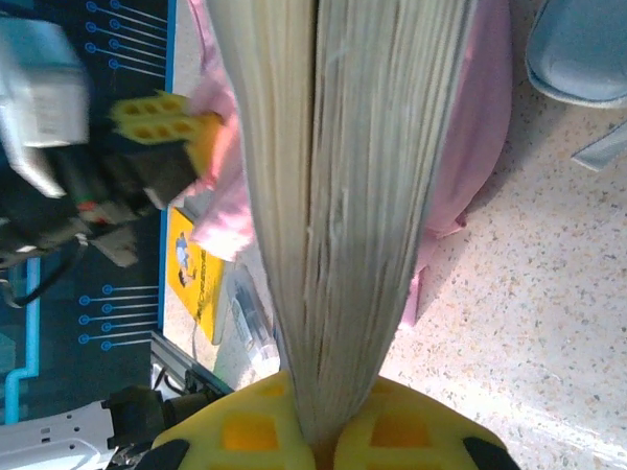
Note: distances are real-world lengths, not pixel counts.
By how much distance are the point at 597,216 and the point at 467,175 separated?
0.237ft

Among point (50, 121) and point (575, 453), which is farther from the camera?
point (575, 453)

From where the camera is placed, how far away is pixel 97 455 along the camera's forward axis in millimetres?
454

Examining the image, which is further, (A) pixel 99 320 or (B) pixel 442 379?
(A) pixel 99 320

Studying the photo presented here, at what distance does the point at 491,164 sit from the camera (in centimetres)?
25.2

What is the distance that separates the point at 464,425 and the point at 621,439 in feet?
0.678

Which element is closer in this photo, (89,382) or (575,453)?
(575,453)

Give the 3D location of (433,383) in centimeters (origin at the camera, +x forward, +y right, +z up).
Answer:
(29.5, 8.8, -10.9)

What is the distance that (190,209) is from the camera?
672mm

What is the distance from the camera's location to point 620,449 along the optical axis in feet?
0.670

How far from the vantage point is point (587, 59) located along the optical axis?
19.3 centimetres

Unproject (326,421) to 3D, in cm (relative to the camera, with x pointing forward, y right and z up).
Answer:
(6.6, 0.2, -3.0)

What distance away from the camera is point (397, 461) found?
0.188 ft

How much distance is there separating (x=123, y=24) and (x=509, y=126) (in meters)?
0.790

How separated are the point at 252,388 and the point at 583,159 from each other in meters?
0.226

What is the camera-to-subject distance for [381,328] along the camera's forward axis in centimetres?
6.5

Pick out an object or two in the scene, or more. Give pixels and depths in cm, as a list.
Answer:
- book (339,195): 5.8 cm

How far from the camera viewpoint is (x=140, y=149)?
0.749 feet
